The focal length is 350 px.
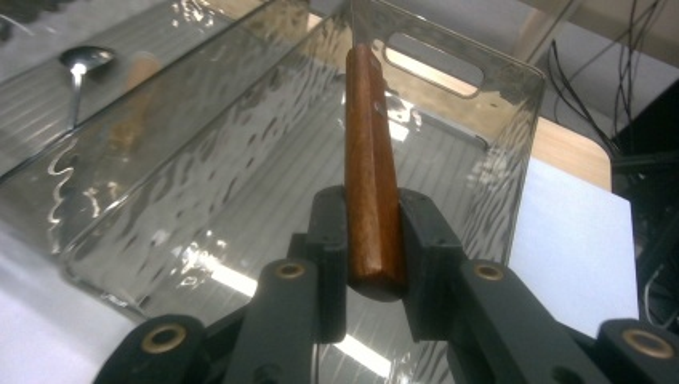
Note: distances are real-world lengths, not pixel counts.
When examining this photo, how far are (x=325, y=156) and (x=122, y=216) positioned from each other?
6.01 inches

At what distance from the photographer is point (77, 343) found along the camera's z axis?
174 mm

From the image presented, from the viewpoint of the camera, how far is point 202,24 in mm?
327

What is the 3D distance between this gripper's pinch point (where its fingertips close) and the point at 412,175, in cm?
16.9

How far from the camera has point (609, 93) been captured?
49.68 inches

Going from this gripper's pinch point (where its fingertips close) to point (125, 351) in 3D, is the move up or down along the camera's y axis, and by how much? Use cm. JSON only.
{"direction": "down", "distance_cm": 1.7}

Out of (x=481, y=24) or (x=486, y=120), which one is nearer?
(x=486, y=120)

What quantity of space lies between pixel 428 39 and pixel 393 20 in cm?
3.1

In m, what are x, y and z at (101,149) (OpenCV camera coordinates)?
(-0.116, -0.021, 0.168)

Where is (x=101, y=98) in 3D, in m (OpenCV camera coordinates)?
(-0.177, -0.070, 0.258)

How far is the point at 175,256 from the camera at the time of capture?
20.3 cm

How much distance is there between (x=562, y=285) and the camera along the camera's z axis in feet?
0.798

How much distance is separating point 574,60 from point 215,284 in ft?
5.206

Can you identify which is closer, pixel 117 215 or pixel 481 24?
pixel 117 215

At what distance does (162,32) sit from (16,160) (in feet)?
0.526

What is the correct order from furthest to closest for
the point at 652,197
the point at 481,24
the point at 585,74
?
the point at 481,24, the point at 585,74, the point at 652,197

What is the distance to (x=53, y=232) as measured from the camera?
0.550 ft

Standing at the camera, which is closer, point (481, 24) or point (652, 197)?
point (652, 197)

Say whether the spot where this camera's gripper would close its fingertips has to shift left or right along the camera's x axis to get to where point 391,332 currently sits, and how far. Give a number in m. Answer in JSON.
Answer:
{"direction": "right", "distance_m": 0.022}

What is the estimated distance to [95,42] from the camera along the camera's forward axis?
0.289 metres

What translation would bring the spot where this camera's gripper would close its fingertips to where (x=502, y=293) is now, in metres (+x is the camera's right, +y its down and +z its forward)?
(0.020, 0.011, -0.051)

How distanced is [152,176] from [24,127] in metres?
0.162

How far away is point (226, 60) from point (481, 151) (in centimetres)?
21.6

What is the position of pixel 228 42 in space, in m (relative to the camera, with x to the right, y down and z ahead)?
(-0.069, -0.094, 0.216)

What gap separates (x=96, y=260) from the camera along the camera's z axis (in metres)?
0.138

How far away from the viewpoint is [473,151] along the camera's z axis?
30.0 cm

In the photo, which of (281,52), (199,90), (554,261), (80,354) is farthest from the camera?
(281,52)
